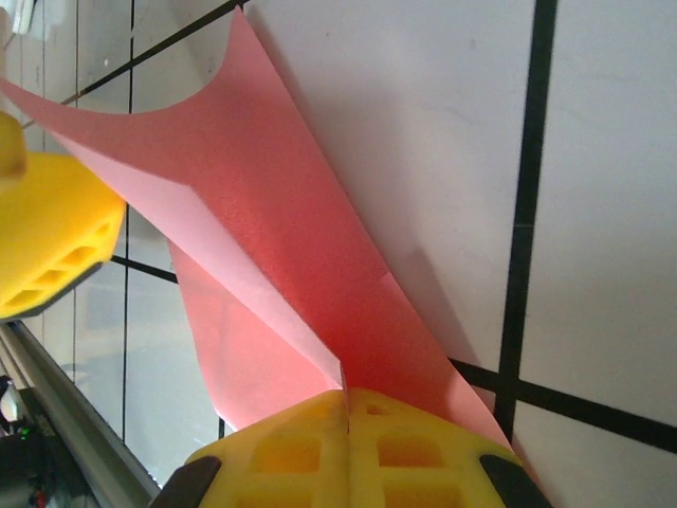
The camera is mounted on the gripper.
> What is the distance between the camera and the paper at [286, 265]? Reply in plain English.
I'd estimate 0.108 m.
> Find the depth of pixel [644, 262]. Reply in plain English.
The camera is 0.063 m from pixel [644, 262].
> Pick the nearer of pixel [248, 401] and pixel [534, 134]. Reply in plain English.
Pixel [534, 134] is the nearer one.
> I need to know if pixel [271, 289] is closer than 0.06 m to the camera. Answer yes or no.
no
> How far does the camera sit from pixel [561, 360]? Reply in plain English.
Somewhere near 0.072 m.
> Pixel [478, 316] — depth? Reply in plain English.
Depth: 0.082 m.
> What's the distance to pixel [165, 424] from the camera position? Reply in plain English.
Estimated at 0.188 m.
